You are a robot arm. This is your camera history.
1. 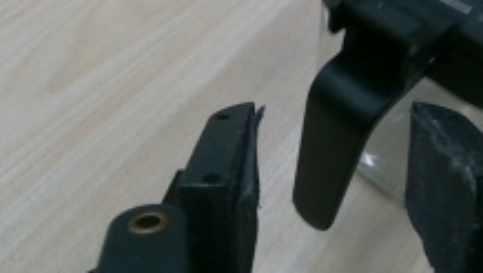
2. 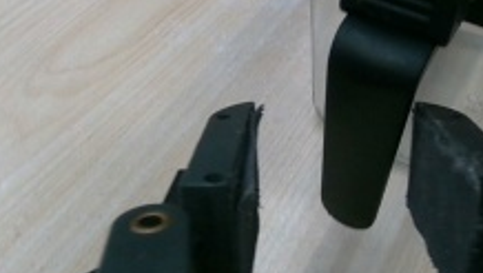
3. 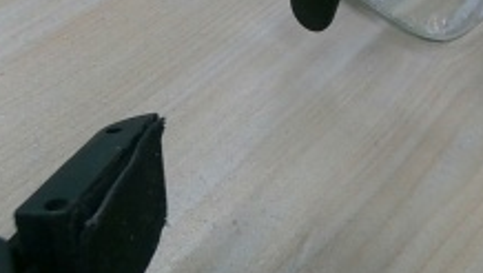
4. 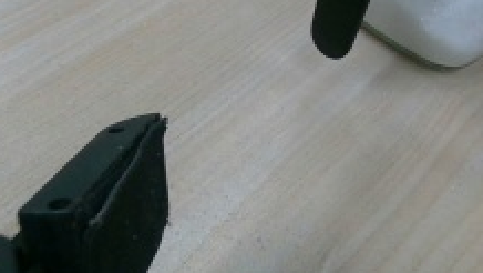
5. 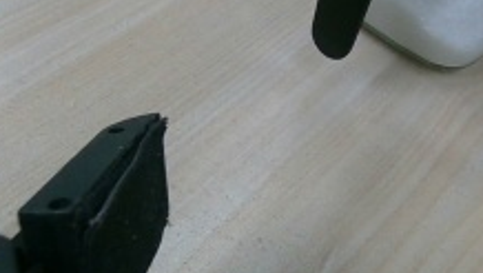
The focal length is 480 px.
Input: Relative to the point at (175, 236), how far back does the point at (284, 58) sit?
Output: 3.7 cm
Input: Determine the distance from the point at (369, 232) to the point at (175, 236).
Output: 5.6 cm
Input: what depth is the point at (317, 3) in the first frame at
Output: 23.8 cm
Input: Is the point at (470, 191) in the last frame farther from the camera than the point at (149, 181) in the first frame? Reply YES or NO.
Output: NO
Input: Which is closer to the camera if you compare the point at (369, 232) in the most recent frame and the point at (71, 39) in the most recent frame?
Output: the point at (369, 232) in the most recent frame
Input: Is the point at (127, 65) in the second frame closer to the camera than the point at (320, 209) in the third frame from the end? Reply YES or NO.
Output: NO
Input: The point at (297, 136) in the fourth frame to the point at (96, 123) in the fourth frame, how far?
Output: 6.6 cm
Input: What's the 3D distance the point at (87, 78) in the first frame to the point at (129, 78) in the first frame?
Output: 1.8 cm
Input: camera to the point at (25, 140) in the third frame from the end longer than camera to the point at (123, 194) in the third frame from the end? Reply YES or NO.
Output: YES
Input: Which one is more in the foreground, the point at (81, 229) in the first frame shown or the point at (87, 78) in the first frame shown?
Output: the point at (81, 229) in the first frame shown
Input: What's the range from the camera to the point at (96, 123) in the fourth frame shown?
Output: 16.2 cm
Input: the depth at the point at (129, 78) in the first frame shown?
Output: 21.6 cm
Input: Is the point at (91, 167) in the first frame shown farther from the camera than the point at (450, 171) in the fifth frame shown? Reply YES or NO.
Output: YES
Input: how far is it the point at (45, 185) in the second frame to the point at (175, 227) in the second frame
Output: 11.4 cm
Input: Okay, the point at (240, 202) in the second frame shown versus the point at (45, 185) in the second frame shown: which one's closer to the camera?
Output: the point at (240, 202) in the second frame shown
